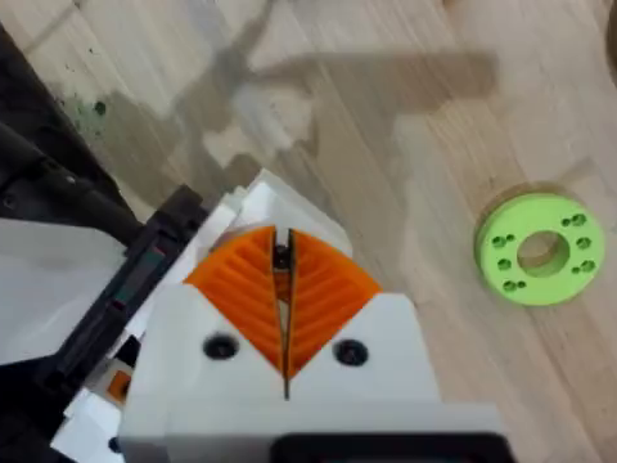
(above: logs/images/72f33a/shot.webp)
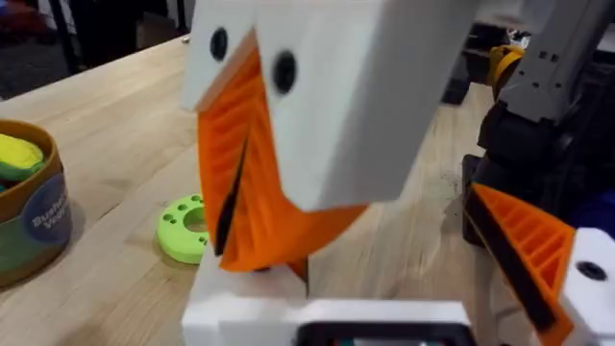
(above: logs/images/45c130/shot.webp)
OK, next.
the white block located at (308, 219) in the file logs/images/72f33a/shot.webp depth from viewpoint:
20.9 cm
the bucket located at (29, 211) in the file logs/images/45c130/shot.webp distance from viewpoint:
27.4 cm
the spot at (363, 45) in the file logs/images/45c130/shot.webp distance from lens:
7.3 cm
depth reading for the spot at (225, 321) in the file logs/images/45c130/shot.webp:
8.5 cm
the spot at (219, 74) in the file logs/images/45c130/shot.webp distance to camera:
12.7 cm
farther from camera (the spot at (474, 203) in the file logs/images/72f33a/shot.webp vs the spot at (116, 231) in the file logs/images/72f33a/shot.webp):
the spot at (474, 203) in the file logs/images/72f33a/shot.webp
